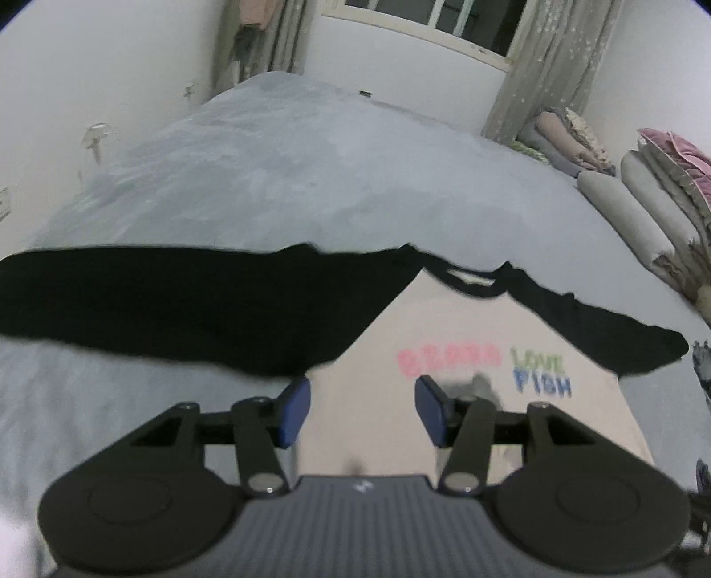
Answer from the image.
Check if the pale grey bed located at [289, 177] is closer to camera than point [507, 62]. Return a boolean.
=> True
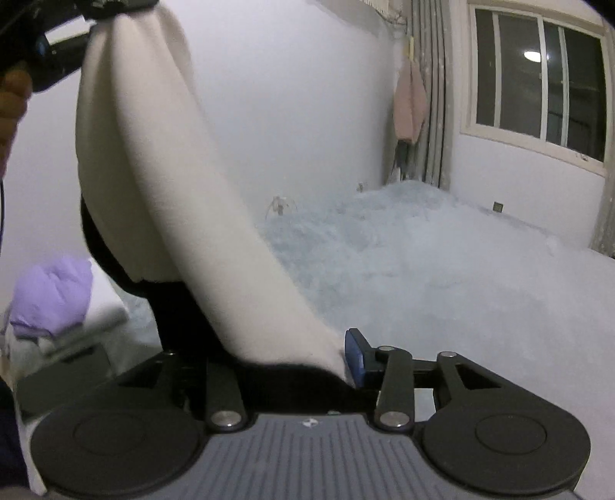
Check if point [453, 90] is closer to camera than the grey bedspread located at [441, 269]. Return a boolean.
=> False
